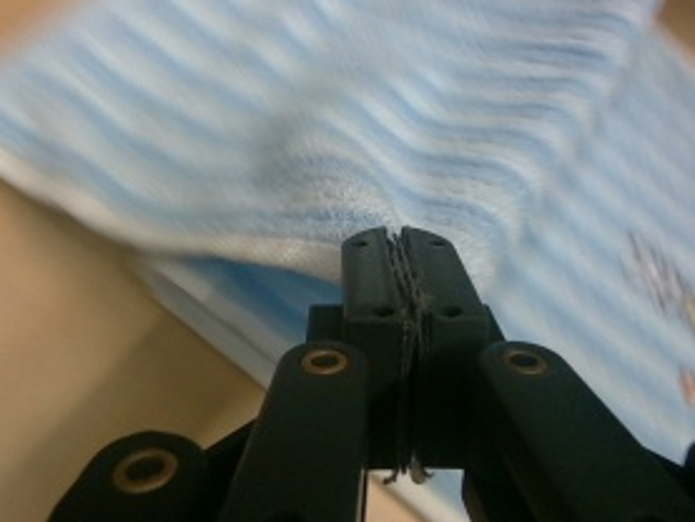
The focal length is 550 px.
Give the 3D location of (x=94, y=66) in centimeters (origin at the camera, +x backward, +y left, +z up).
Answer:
(-18.5, 8.7, 6.7)

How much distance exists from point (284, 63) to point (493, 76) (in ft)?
0.293

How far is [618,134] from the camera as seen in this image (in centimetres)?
24.9

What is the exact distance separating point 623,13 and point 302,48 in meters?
0.156

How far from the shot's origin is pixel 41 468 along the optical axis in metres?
0.142

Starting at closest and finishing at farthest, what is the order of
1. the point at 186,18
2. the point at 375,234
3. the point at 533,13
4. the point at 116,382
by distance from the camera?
1. the point at 375,234
2. the point at 116,382
3. the point at 186,18
4. the point at 533,13

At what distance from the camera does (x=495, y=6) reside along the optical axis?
254 millimetres

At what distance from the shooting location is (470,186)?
0.194 metres

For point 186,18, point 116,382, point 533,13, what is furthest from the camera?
point 533,13

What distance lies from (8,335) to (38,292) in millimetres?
14

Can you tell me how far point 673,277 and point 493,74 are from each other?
0.377 ft

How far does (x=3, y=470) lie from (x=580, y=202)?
0.221 m

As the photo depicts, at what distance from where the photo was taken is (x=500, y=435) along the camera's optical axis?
2.61 inches

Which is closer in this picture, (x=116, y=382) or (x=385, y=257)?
(x=385, y=257)

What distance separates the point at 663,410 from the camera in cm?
20.4

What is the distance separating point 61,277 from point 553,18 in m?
0.237

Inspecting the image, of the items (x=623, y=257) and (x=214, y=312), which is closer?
(x=214, y=312)

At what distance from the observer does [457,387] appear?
8.4cm

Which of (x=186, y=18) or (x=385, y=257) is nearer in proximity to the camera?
(x=385, y=257)

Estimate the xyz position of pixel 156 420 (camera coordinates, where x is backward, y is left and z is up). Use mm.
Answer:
(-154, 54, -45)

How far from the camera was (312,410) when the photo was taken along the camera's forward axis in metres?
0.065

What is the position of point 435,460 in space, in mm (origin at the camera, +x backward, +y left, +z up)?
(-86, -14, -32)

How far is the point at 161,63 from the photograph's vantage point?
194mm
